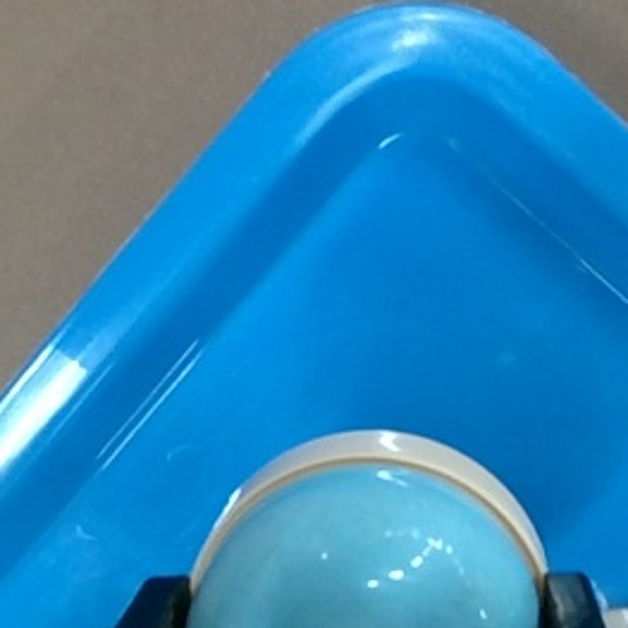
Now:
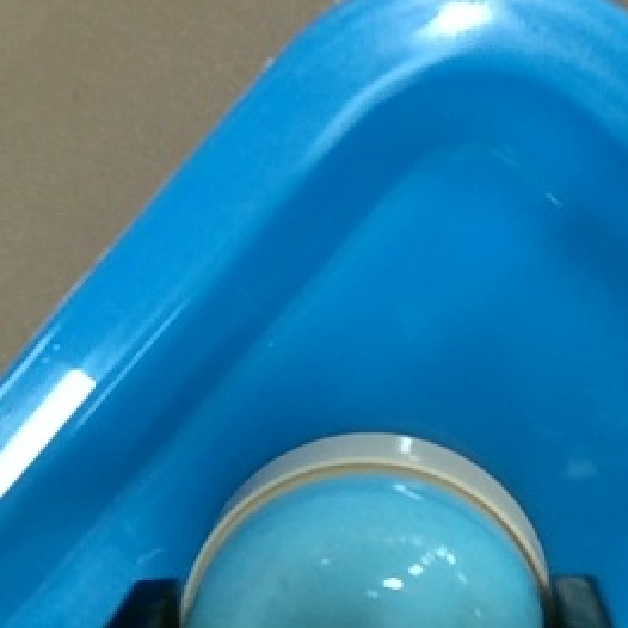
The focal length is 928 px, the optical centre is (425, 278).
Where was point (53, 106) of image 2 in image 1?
[96, 104]
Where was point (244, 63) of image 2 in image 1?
[243, 70]
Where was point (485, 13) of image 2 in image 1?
[423, 36]
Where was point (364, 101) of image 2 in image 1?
[336, 102]
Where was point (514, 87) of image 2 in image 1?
[446, 89]
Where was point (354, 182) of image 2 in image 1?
[330, 161]
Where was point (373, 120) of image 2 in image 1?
[343, 115]
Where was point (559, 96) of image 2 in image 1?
[478, 96]
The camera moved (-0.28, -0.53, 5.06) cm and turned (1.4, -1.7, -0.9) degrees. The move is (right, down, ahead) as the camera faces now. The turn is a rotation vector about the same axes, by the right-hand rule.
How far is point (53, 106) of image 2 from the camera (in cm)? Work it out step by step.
In image 1: (96, 104)
Lens distortion: small
Without the rotation = (96, 104) rotated by (-1.4, 1.7, 0.9) degrees = (131, 124)
Parallax in x = 131 - 53 = 78 px
Pixels from centre = 131 - 425 = -294 px
Depth = (focal length * move right - pixels from centre * move ahead) / parallax = (928 * (-0.28) - (-294) * 5.06) / 78 = (-259.84 - (-1487.64)) / 78 = 1227.8 / 78 = 15.7 cm
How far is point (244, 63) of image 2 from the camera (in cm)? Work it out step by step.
In image 1: (243, 70)
Lens distortion: small
Without the rotation = (243, 70) rotated by (-1.4, 1.7, 0.9) degrees = (275, 92)
Parallax in x = 275 - 244 = 31 px
Pixels from centre = 275 - 425 = -150 px
Depth = (focal length * move right - pixels from centre * move ahead) / parallax = (928 * (-0.28) - (-150) * 5.06) / 31 = (-259.84 - (-759)) / 31 = 499.16 / 31 = 16.1 cm
